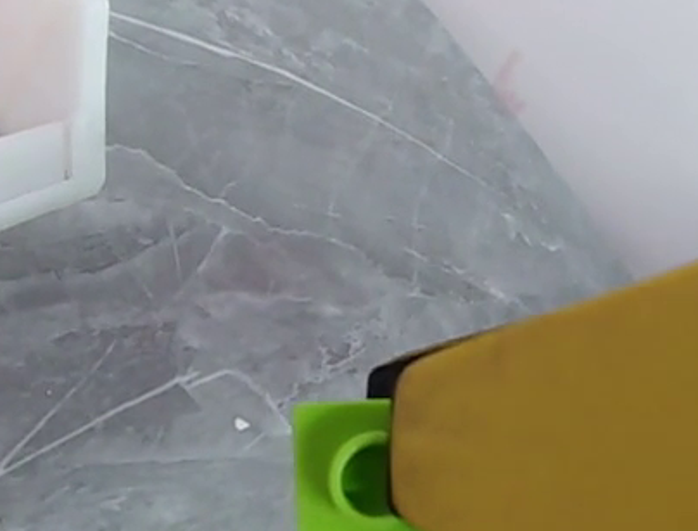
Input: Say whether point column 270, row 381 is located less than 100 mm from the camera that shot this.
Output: nope
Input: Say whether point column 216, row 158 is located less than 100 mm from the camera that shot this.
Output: nope
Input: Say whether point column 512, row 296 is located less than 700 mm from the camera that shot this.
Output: yep
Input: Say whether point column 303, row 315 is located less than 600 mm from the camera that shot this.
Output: yep
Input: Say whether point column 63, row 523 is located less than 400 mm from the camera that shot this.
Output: yep
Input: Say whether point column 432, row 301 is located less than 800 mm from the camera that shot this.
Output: yep
